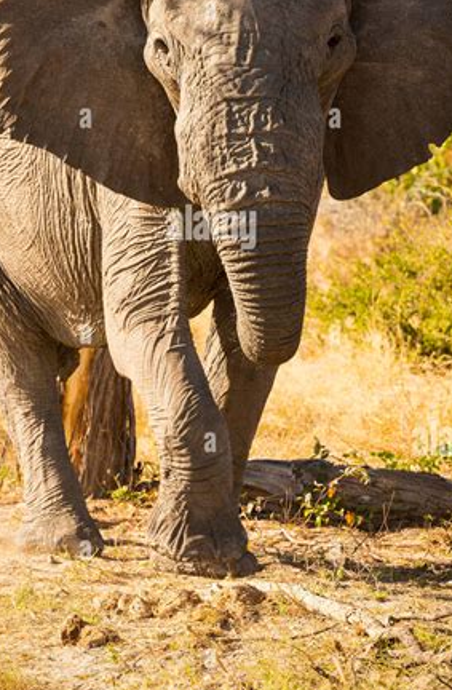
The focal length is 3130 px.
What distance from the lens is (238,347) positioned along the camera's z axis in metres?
13.3

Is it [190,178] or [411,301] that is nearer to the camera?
[190,178]

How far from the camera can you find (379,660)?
1027 centimetres

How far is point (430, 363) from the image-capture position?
21720mm

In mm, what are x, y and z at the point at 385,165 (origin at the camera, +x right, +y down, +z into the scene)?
(663, -746, 12965)

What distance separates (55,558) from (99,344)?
102cm

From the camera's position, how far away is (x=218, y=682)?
1023cm

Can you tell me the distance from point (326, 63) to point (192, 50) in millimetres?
611

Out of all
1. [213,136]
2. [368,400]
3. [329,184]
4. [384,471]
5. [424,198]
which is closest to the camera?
[213,136]

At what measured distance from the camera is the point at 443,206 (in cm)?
2782

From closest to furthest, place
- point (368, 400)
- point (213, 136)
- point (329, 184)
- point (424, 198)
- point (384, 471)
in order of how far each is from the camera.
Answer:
point (213, 136) < point (329, 184) < point (384, 471) < point (368, 400) < point (424, 198)

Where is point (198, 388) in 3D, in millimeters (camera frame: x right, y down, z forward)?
(-105, 169, 12047)

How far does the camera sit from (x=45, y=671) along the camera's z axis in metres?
10.7

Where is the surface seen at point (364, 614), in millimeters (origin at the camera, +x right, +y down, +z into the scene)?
(491, 950, 11069)

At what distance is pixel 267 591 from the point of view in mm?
11896

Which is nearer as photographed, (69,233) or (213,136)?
(213,136)

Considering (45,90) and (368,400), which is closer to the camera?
(45,90)

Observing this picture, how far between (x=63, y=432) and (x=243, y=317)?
13.3ft

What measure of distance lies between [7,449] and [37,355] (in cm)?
350

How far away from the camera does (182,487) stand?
12048 mm

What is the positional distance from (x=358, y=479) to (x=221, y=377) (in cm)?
211

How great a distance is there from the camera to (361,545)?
13.9m

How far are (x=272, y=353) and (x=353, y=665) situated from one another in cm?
142
